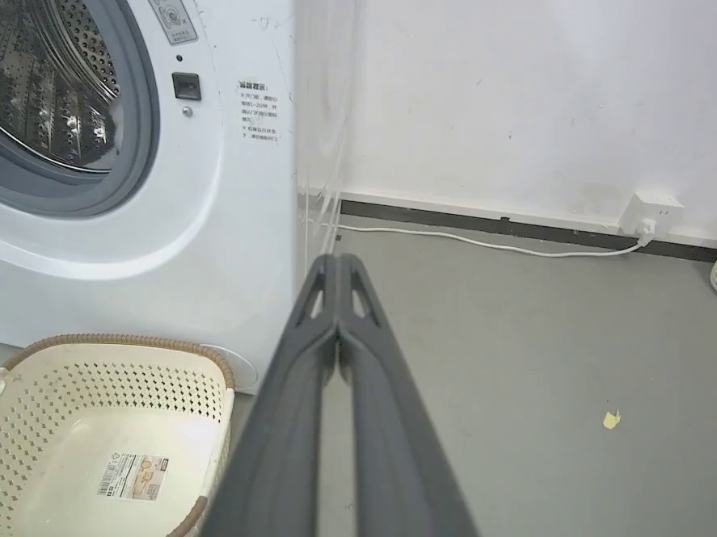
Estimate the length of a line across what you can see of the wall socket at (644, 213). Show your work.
Real size: about 12.0 cm
Endpoints: (624, 211), (681, 219)
Size in pixels = sqrt((681 - 624)^2 + (219 - 211)^2) = 58 px
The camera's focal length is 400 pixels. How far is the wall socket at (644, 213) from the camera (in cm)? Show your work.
Distance = focal length * real size / size in pixels = 400 * 12.0 / 58 = 82.8 cm
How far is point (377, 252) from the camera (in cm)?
90.2
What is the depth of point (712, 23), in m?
0.650
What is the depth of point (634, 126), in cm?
77.0
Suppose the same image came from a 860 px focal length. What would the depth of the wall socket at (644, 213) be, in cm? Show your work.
Distance = focal length * real size / size in pixels = 860 * 12.0 / 58 = 177.9 cm
